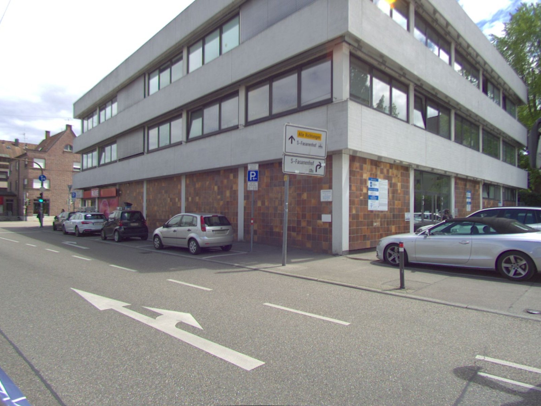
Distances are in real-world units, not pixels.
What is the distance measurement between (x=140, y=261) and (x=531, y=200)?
36.4 m

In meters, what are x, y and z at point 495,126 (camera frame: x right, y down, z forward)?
(15.01, -4.95, 23.03)

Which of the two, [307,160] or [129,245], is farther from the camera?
[129,245]

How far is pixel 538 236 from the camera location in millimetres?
7466

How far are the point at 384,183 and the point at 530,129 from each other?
2945cm

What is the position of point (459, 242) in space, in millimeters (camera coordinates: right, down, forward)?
(4581, 933, 8363)

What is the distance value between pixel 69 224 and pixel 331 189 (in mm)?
17352

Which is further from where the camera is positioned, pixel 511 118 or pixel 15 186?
pixel 15 186

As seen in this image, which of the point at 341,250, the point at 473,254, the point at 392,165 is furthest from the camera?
the point at 392,165

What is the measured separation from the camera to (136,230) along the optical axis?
658 inches

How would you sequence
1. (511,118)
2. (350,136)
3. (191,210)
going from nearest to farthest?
(350,136) → (191,210) → (511,118)

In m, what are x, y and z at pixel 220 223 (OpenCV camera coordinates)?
(-1.91, 0.74, 12.79)

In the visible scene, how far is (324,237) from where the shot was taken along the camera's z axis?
1195cm

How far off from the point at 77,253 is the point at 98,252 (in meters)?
0.74

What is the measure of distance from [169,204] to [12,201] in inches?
1832

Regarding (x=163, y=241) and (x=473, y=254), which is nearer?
(x=473, y=254)

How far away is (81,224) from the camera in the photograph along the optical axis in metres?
19.4

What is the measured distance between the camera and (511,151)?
35322 millimetres

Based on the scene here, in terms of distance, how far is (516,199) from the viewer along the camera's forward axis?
1173 inches

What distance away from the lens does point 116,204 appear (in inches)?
1048

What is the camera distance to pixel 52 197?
4982 cm

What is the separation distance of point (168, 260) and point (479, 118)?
21807mm

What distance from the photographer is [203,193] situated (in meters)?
17.6
